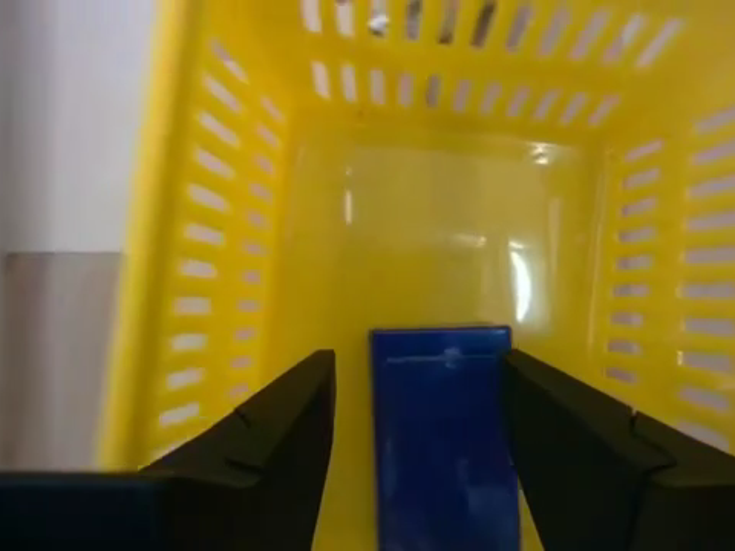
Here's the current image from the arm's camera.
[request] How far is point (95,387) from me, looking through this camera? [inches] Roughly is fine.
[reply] 5 inches
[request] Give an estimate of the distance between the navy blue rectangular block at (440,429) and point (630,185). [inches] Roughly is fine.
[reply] 3 inches
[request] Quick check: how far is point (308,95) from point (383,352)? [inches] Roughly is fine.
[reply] 3 inches
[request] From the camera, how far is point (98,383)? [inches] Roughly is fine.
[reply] 5 inches
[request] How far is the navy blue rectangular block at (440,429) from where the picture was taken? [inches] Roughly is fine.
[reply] 4 inches
